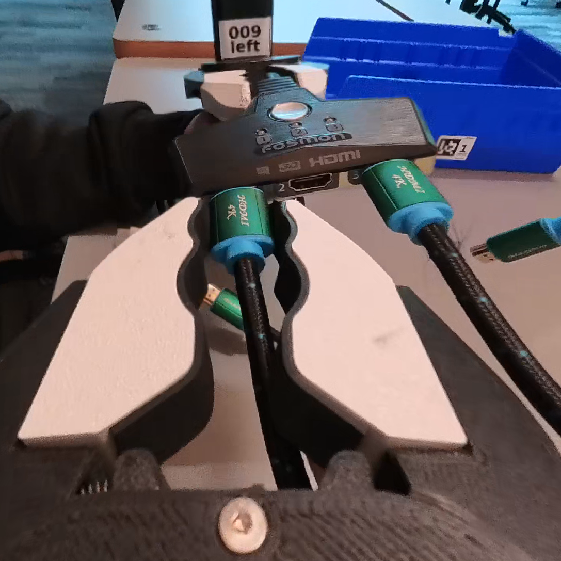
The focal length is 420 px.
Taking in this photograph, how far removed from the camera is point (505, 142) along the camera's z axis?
459 mm

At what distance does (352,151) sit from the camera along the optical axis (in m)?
0.142

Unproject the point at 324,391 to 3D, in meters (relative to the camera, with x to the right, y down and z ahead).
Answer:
(0.007, 0.018, 0.073)

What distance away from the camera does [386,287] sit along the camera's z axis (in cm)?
9.6

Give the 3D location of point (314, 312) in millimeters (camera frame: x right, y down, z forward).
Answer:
(7, 6, 88)

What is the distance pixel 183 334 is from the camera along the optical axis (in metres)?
0.081

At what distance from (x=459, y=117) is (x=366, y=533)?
18.01 inches

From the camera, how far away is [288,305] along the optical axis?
11.3 cm

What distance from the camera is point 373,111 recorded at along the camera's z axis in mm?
152

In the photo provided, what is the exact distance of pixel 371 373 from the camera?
77mm

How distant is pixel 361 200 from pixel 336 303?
352 millimetres

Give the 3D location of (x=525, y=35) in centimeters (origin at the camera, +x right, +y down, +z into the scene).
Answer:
(32.2, -32.7, 54.7)

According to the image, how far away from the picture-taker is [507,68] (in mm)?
580

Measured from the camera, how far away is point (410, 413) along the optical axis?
0.072m
